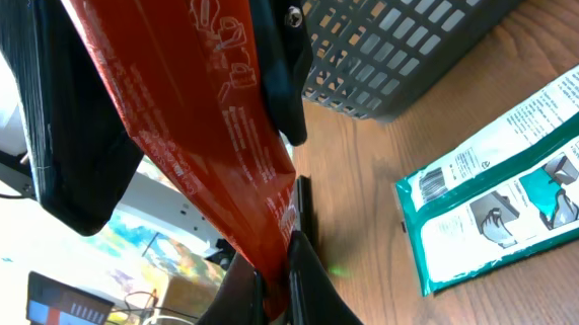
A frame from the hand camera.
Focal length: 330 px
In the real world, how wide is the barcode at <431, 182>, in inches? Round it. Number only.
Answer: 1
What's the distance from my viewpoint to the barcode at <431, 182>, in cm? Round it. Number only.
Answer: 37
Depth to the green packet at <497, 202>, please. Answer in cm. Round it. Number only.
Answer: 29
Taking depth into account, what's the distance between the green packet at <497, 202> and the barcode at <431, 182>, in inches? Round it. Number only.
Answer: 3
